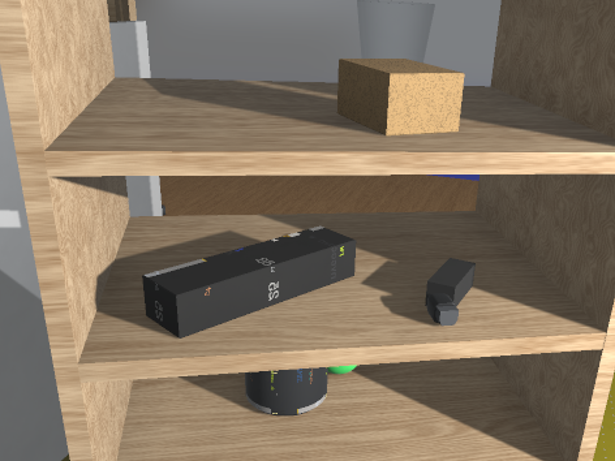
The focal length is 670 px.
- Is point 421,218 nearer the camera than the box at 246,279 is? Return a boolean.
= false
- Is the block at 452,280 less than 50 in away from where the picture was taken? Return a boolean.
= true
- Compared with point 69,124, is point 570,426 closer to the camera? Return a boolean.
= false
